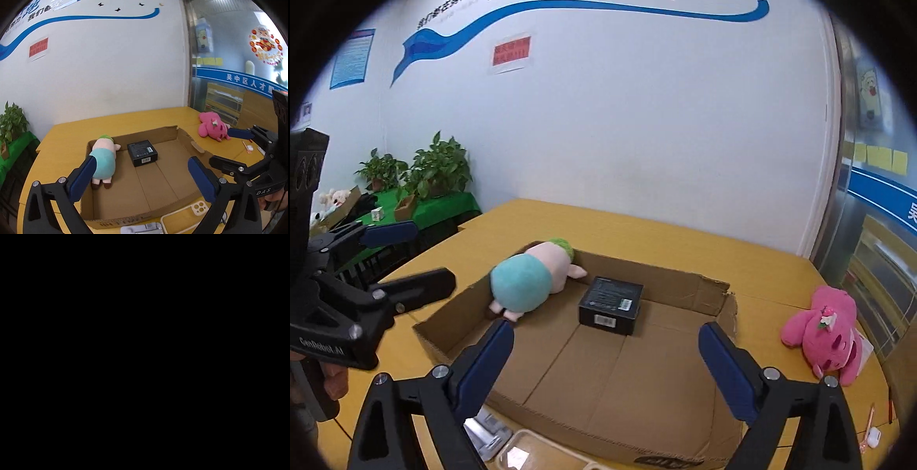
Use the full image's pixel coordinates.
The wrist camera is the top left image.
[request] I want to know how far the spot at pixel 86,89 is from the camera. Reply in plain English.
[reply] From the lens, the spot at pixel 86,89 is about 79.0 cm away.
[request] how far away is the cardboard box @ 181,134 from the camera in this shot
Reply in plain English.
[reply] The depth of the cardboard box @ 181,134 is 53.3 cm.
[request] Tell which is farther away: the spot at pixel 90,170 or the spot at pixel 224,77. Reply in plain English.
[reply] In terms of distance to the camera, between the spot at pixel 90,170 and the spot at pixel 224,77 the larger belongs to the spot at pixel 224,77.
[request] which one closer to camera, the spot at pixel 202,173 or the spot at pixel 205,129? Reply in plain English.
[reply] Of the spot at pixel 205,129 and the spot at pixel 202,173, the one nearer the lens is the spot at pixel 202,173.
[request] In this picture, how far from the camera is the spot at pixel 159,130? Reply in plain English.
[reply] The z-distance from the camera to the spot at pixel 159,130 is 53.7 cm.
